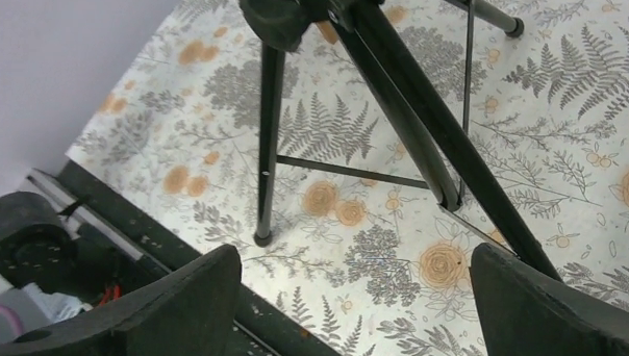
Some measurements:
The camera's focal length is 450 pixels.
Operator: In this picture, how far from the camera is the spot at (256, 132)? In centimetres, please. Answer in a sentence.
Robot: I'd estimate 55.3 cm.
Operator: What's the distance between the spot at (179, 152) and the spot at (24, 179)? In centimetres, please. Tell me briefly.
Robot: ~32.5 cm
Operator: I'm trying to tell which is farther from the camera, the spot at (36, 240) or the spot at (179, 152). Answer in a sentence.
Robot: The farther one is the spot at (179, 152).
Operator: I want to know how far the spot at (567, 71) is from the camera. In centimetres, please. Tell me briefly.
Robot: Estimated at 39.5 cm.
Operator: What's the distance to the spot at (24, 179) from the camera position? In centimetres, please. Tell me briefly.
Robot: Somewhere near 75.6 cm.
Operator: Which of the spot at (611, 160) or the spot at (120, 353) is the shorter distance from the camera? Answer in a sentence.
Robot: I'd say the spot at (120, 353).
